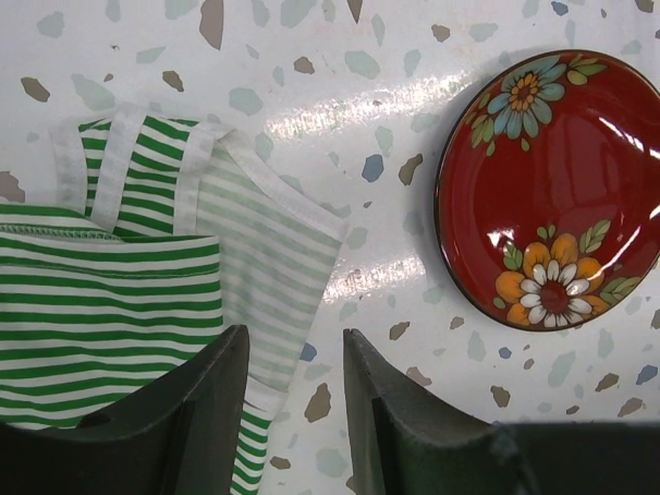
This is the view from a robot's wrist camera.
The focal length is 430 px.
### Which object is farther from the gripper's fingertips in 3D space, the dark red flowered plate seen at column 547, row 191 or the green-white striped cloth seen at column 281, row 242?
A: the green-white striped cloth
B: the dark red flowered plate
B

### Is the green-and-white striped cloth seen at column 80, row 315 to the right of the gripper?
A: No
B: Yes
A

### To bring the dark red flowered plate seen at column 547, row 191 over to the green-and-white striped cloth seen at column 80, row 315, does the robot need to move it down or up in the image?
A: down
B: up
A

